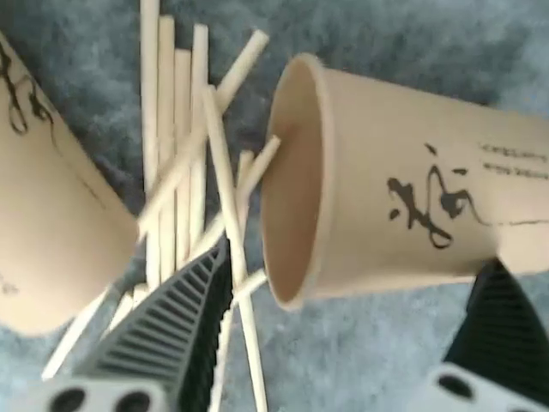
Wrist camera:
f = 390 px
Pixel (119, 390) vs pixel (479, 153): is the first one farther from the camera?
no
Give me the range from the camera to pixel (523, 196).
about 116 mm
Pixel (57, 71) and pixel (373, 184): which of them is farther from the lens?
pixel (57, 71)
